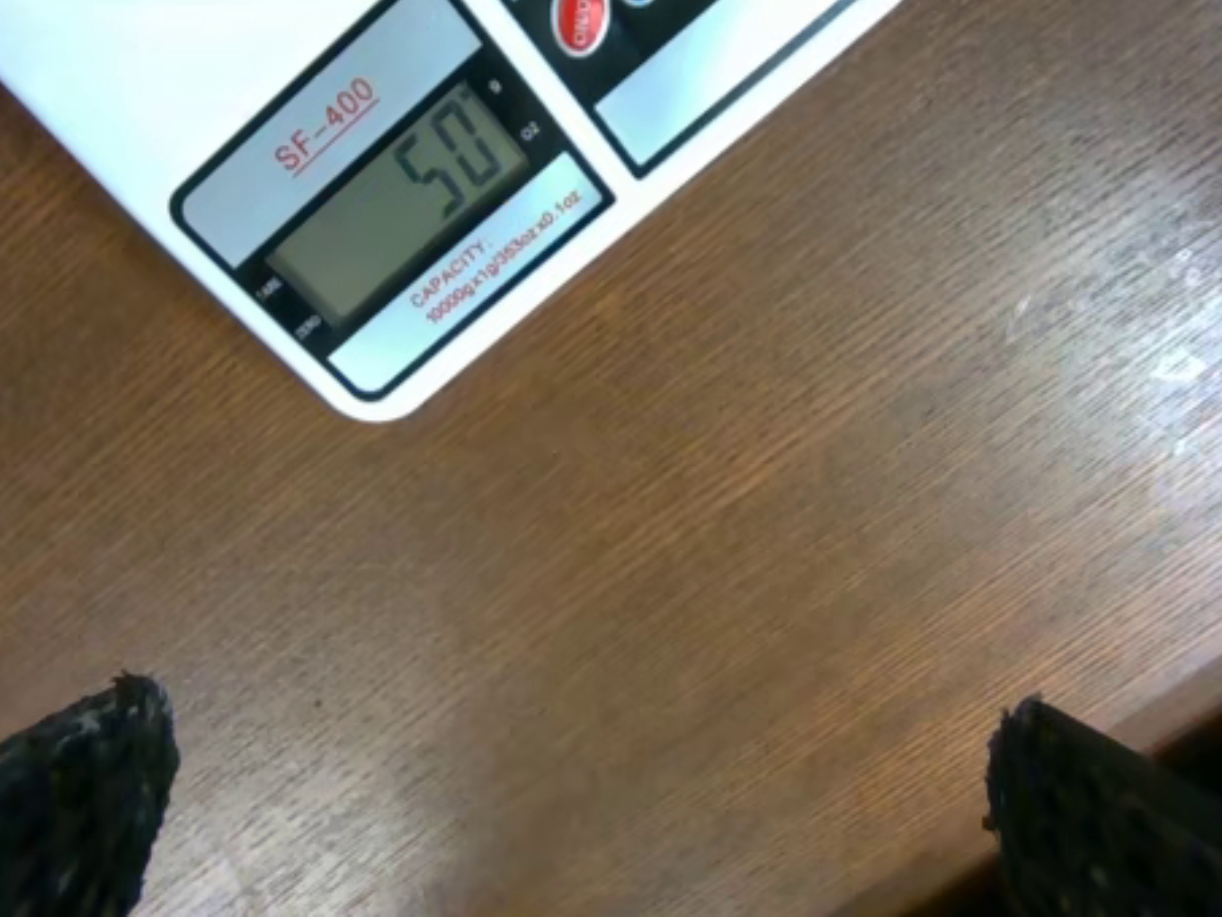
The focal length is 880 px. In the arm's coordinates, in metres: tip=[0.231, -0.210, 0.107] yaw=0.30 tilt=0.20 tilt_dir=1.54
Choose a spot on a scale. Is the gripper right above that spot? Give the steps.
Scale: pixel (389, 122)
Spot straight below the gripper: (562, 442)
Gap right in the image ≈ -0.034 m
Gap up in the image ≈ 0.070 m
Image right, in the arm's axes = (cos(yaw), sin(yaw)) = (cos(0.30), sin(0.30)) = (0.955, 0.296)
Image up, in the arm's axes = (-sin(yaw), cos(yaw)) = (-0.296, 0.955)
Move = gap right × image right + gap up × image up = -0.034 × (0.955, 0.296) + 0.070 × (-0.296, 0.955) = (-0.053, 0.057) m
Target = tip + move = (0.231, -0.210) + (-0.053, 0.057) = (0.178, -0.153) m
Distance to move = √((-0.053)² + 0.057²) = 0.078 m
Lined up (within 0.02 m)? 0.078 ≥ 0.02, so no
